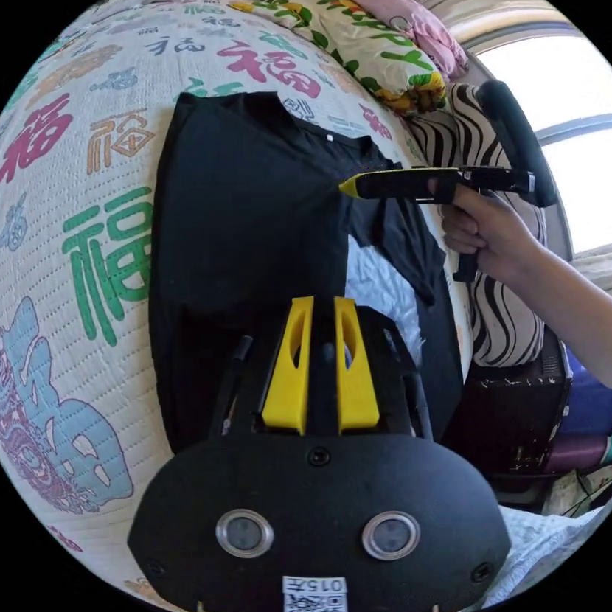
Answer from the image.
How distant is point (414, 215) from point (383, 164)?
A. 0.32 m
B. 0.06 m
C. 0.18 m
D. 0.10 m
D
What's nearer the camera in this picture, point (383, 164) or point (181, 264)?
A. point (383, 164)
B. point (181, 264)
B
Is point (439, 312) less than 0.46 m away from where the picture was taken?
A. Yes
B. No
A
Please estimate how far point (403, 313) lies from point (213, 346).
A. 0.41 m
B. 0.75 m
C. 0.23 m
C
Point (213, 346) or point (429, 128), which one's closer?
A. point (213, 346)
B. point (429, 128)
A
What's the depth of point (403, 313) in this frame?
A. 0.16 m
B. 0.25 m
B
